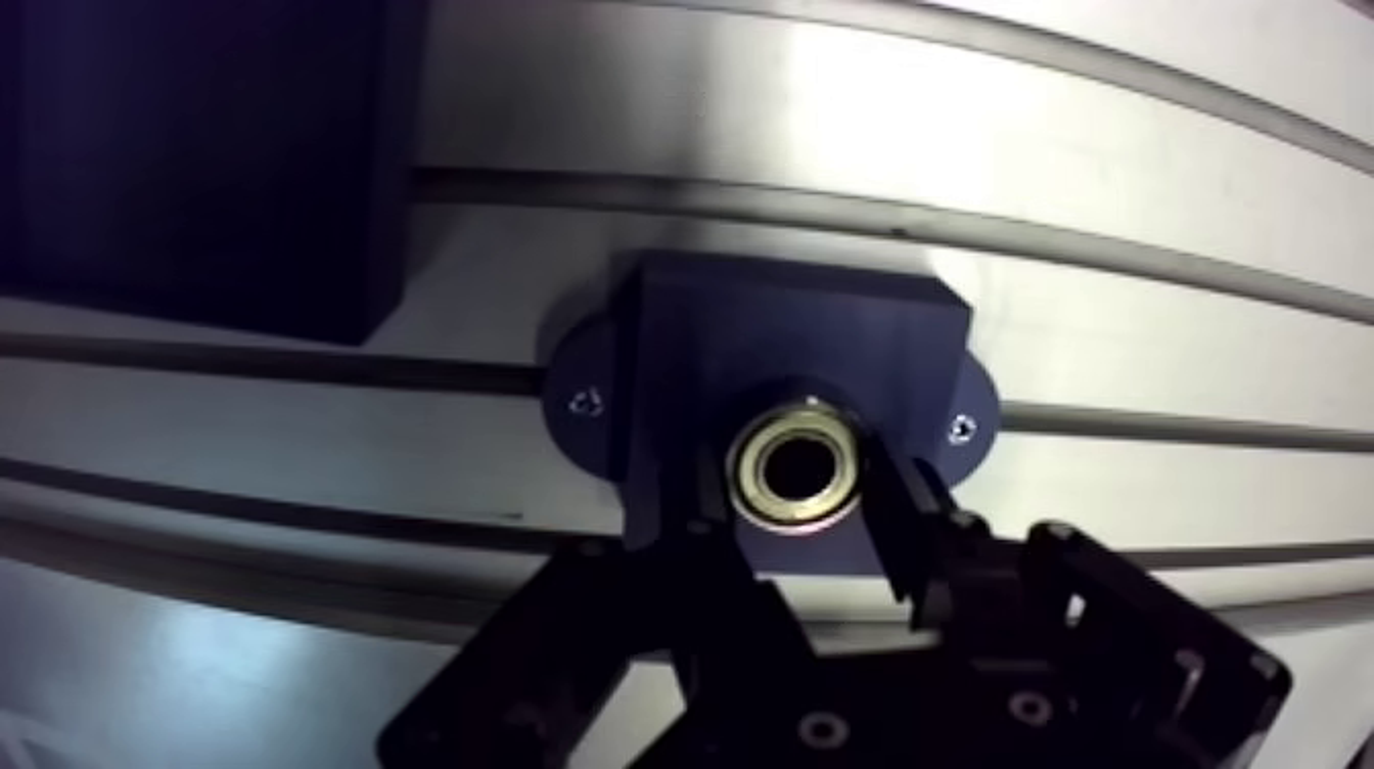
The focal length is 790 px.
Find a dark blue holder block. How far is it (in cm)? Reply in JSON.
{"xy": [733, 332], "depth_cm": 16.9}
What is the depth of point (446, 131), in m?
0.174
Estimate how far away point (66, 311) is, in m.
0.190
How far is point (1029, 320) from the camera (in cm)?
19.2
